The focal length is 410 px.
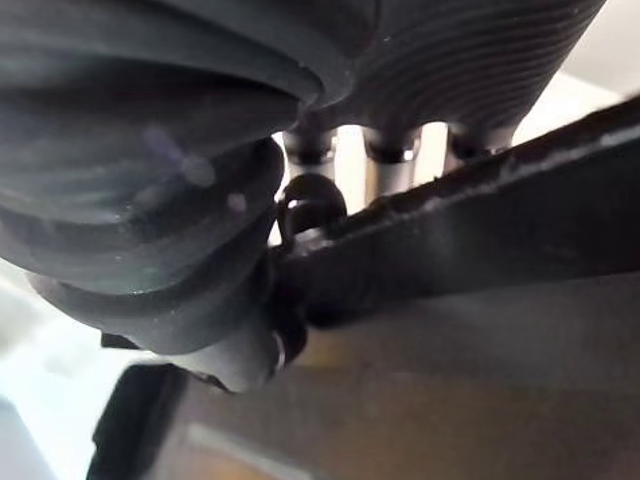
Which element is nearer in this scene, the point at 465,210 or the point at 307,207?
the point at 465,210

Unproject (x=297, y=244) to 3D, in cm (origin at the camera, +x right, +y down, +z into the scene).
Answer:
(-0.5, 0.1, 9.7)

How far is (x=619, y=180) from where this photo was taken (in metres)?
0.053

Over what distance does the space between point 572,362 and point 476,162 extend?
0.115ft

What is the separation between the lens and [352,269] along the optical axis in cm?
8.8

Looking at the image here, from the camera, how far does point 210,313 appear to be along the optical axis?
0.229ft

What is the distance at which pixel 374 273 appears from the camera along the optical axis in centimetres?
8.6

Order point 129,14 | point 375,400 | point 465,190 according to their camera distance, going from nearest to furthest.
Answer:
1. point 129,14
2. point 465,190
3. point 375,400

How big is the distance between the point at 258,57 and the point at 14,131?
2.8 centimetres

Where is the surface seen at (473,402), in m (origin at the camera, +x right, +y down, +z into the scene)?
(0.029, 0.031, 0.074)

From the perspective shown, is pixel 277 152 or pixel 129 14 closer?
pixel 129 14

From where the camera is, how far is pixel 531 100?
4.10 inches

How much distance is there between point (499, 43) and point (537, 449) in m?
0.070

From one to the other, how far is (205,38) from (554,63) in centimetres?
7.5

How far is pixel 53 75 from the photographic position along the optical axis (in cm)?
4.3

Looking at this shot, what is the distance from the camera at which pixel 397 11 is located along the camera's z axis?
63 millimetres

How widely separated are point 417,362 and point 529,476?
2.9 centimetres

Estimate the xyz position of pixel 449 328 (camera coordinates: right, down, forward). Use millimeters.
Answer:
(26, 18, 80)

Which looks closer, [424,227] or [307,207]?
[424,227]

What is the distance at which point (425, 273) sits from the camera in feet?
0.258

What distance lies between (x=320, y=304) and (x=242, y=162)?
49mm

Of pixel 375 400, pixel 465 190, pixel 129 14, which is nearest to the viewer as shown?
pixel 129 14

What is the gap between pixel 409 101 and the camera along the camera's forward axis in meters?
0.094
